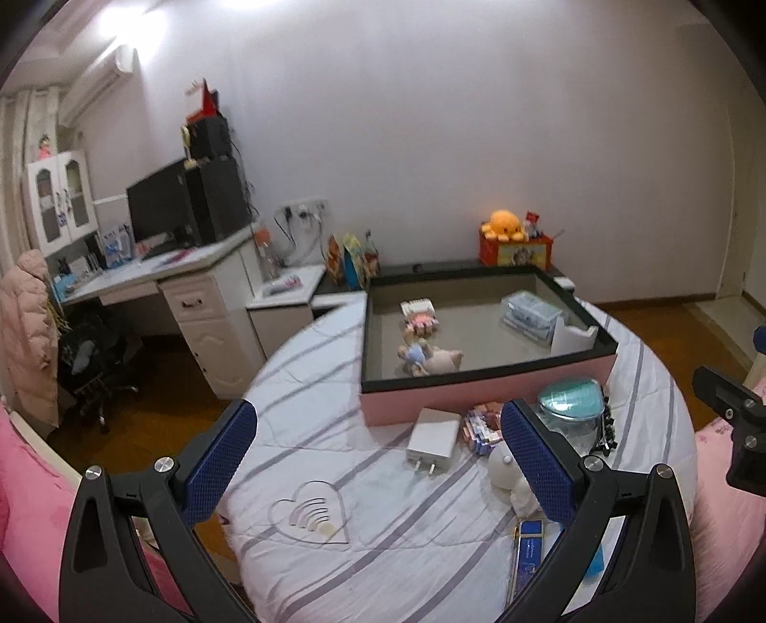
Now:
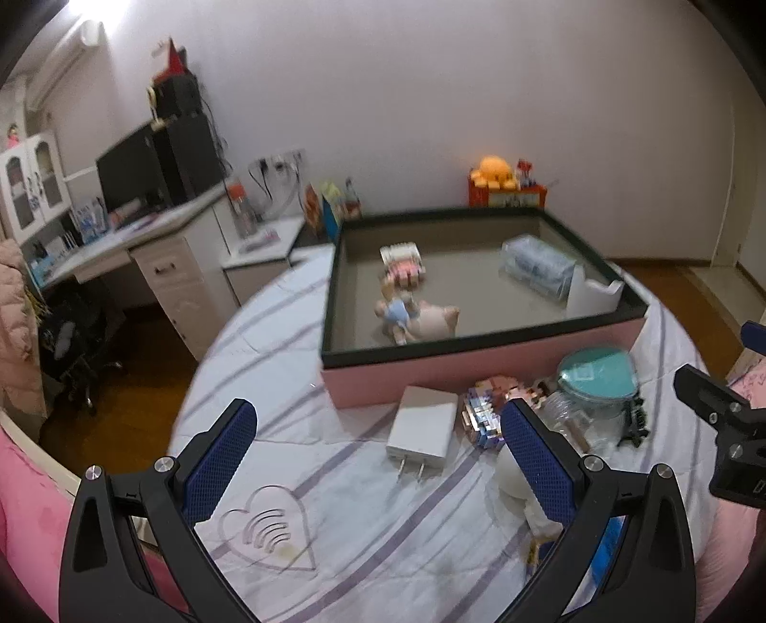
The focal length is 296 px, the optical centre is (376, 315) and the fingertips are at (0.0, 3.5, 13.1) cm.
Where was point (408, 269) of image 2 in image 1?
[424, 320]
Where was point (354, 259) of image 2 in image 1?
[378, 311]
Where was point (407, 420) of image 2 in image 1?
[421, 432]
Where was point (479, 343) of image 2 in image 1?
[478, 375]
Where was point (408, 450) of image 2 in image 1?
[423, 452]
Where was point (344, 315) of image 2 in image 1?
[372, 355]
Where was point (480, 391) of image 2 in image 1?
[477, 412]
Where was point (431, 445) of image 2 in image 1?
[439, 449]
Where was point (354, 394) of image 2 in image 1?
[381, 414]
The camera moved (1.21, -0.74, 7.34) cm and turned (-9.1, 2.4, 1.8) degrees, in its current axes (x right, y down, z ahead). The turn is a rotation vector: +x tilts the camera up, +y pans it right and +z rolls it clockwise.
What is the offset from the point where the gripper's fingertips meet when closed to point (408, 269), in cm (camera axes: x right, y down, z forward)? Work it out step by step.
In image 1: (424, 320)
Lens distortion: small
With the camera's turn undone = (424, 320) rotated by (9.1, -2.4, -1.8) degrees = (411, 271)
Shift in x = 411 - 408 = 3 px, too small to triangulate
Depth: about 31.4 cm
Right of the camera: about 3.5 cm
Down from the camera: about -5.0 cm
From the fingertips = (right, down, depth) - fingertips = (3.5, -5.0, 31.4) - (0.0, 3.5, 13.1) = (3.5, -8.5, 18.3) cm
If I closed now, would that point be between the fingertips? no
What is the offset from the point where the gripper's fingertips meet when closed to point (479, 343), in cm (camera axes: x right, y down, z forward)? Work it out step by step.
In image 1: (478, 375)
Lens distortion: too large to triangulate
Depth: about 18.3 cm
Right of the camera: about 6.7 cm
Down from the camera: about 1.8 cm
From the fingertips = (right, down, depth) - fingertips = (6.7, 1.8, 18.3) - (0.0, 3.5, 13.1) = (6.7, -1.7, 5.2) cm
If I closed now, would that point be between the fingertips? no
